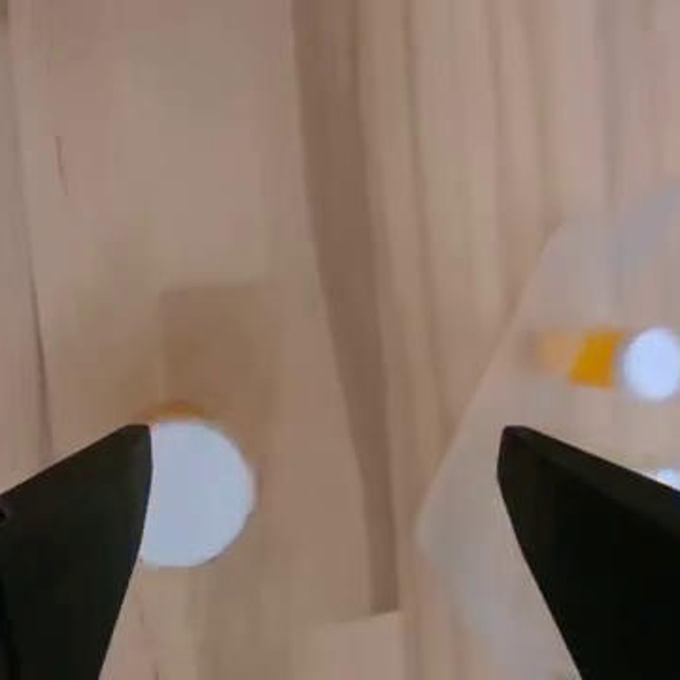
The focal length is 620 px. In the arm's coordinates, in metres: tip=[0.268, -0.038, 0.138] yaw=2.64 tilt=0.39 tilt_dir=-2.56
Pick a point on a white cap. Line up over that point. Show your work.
White cap: pixel (201, 490)
Where the gripper would land: (236, 382)
Gap right in the image ~ -0.019 m
Gap up in the image ~ -0.028 m
Image right, in the arm's axes = (cos(yaw), sin(yaw)) = (cos(2.64), sin(2.64)) = (-0.877, 0.481)
Image up, in the arm's axes = (-sin(yaw), cos(yaw)) = (-0.481, -0.877)
Move = gap right * image right + gap up * image up = -0.019 * (-0.877, 0.481) + (-0.028) * (-0.481, -0.877) = (0.030, 0.015) m
New position = tip + move = (0.268, -0.038) + (0.030, 0.015) = (0.298, -0.023) m
Distance to move = sqrt(0.030**2 + 0.015**2) = 0.034 m
Lined up before the move (within 0.02 m)? 0.034 >= 0.02, so no
